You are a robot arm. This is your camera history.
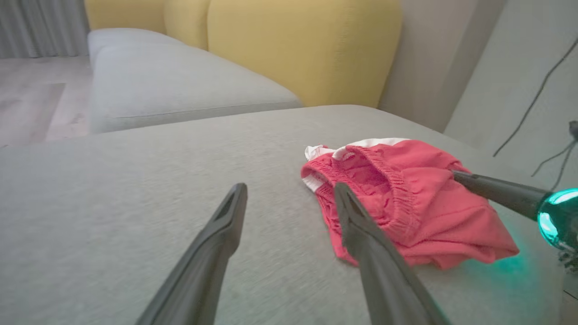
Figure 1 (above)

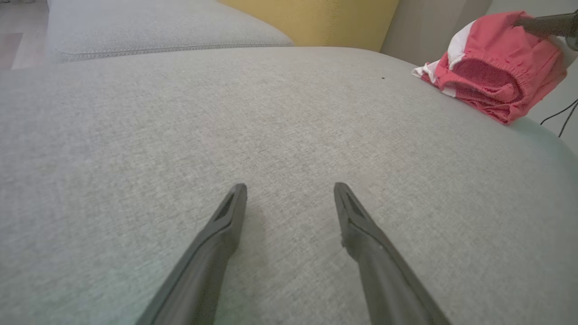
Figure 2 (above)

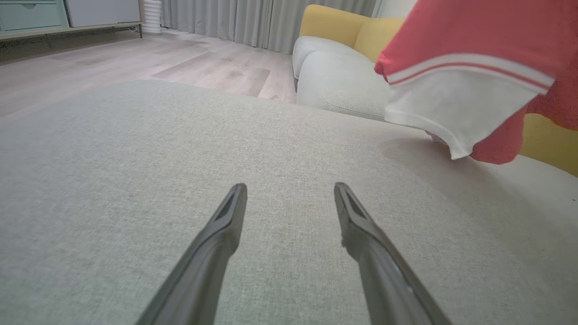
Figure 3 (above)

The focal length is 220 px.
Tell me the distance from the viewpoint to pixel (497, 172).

about 32.6 cm

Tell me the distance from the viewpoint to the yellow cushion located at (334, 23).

about 243.1 cm

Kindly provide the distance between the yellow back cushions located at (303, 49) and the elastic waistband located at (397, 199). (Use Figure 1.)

about 70.6 cm

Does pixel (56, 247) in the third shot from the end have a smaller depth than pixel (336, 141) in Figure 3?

yes

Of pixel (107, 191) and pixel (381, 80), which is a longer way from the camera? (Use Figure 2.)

pixel (381, 80)

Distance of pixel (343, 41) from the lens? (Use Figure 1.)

about 63.3 cm

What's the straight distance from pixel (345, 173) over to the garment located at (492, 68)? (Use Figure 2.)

about 29.5 cm

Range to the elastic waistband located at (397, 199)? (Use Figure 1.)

about 16.9 cm

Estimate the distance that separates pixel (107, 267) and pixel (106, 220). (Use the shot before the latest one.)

about 2.1 cm

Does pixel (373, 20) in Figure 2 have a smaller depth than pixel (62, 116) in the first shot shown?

yes

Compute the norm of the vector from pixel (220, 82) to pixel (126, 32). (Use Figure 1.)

about 157.7 cm

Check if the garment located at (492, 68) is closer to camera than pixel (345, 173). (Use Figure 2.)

no

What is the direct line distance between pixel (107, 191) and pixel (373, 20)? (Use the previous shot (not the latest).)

about 80.0 cm

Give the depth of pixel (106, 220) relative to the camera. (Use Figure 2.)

about 9.0 cm

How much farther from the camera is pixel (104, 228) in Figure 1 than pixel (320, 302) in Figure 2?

7.3 cm

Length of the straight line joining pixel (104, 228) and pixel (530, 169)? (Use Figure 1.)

about 116.1 cm

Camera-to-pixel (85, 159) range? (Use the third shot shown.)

about 19.4 cm

